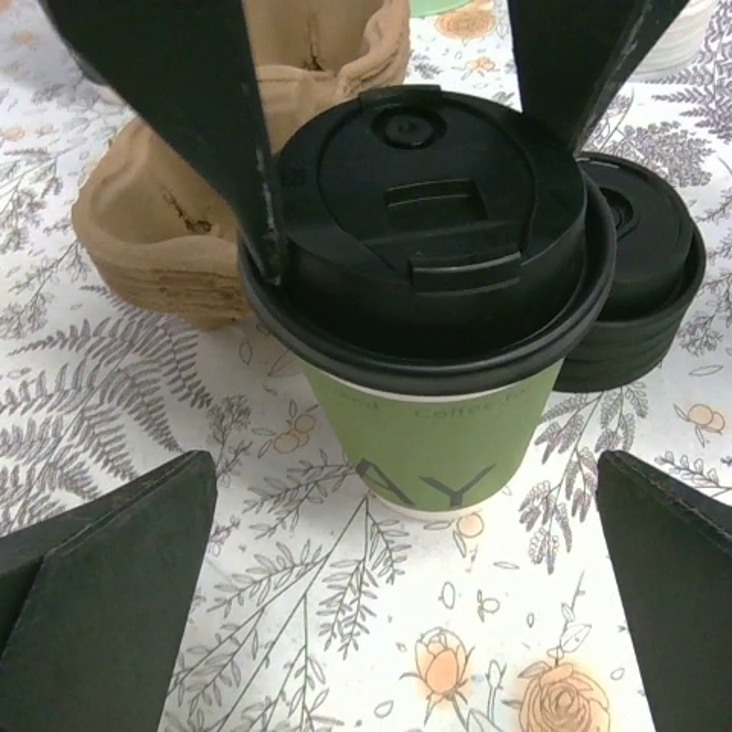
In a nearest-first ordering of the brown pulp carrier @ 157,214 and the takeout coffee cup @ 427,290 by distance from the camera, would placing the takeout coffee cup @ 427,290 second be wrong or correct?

wrong

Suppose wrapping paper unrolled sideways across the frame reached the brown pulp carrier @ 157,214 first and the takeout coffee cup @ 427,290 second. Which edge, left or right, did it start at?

left

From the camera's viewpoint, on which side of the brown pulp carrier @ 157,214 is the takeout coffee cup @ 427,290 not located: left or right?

left

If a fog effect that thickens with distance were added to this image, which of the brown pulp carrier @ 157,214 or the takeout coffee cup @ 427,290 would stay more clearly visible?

the takeout coffee cup

